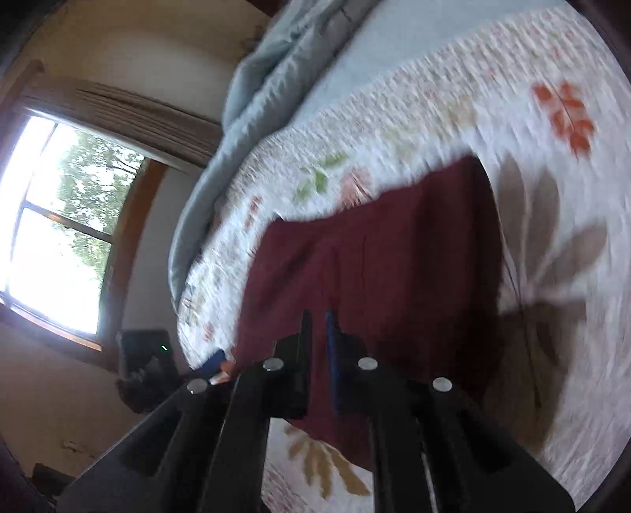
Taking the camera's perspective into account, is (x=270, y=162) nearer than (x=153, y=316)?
Yes

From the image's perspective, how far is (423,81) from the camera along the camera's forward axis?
0.27 metres

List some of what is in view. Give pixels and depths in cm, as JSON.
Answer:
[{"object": "pants", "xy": [394, 257], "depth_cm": 15.4}]

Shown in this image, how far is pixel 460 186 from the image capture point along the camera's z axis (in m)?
0.14

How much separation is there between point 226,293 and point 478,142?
582 mm

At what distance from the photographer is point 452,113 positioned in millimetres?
216

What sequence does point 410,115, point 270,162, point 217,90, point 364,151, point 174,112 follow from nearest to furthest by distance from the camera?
point 410,115, point 364,151, point 270,162, point 174,112, point 217,90

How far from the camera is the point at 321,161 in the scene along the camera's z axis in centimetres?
44.0

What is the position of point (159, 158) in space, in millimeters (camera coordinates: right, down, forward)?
(-956, -612, 1143)

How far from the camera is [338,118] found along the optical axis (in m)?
0.45

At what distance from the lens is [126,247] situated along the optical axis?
1122 millimetres

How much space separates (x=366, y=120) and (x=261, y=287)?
325 mm

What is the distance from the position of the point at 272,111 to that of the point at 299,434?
2.562ft

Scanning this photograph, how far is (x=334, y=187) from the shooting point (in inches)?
15.05

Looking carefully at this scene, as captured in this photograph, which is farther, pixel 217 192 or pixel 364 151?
pixel 217 192

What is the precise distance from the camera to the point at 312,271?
234 mm

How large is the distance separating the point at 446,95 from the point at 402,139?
93mm

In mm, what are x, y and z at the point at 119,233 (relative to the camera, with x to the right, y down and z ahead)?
(-1193, -157, 1098)
